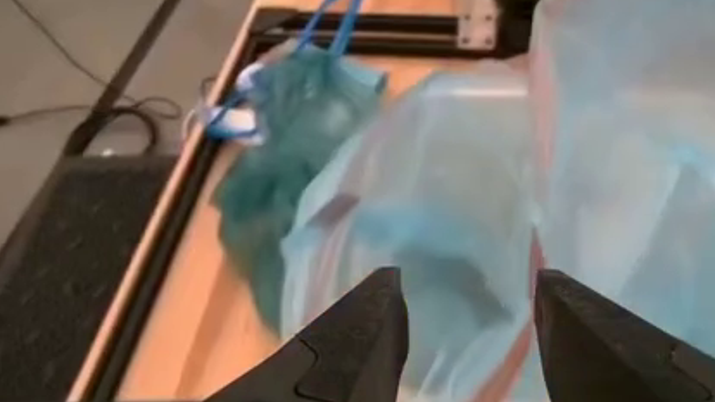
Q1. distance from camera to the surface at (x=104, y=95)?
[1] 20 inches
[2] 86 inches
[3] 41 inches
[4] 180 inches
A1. [2]

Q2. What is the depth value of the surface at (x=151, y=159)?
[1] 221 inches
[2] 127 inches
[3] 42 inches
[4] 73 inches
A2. [3]

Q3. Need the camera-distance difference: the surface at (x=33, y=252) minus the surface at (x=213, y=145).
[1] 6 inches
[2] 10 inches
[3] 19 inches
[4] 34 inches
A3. [2]

